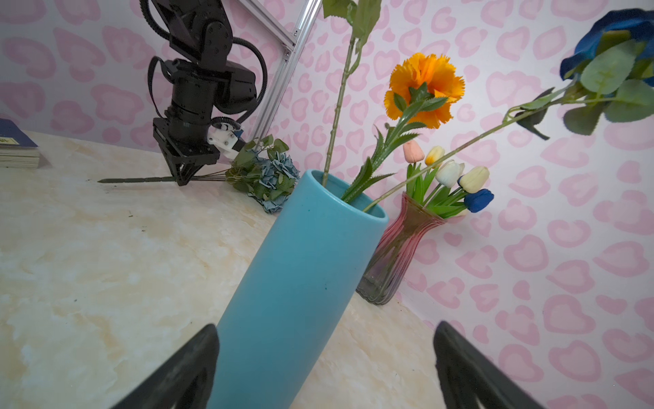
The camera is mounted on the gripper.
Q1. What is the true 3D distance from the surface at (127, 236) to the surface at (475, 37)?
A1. about 0.757 m

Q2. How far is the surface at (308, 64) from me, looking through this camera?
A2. about 0.729 m

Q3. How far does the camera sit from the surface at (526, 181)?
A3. about 0.473 m

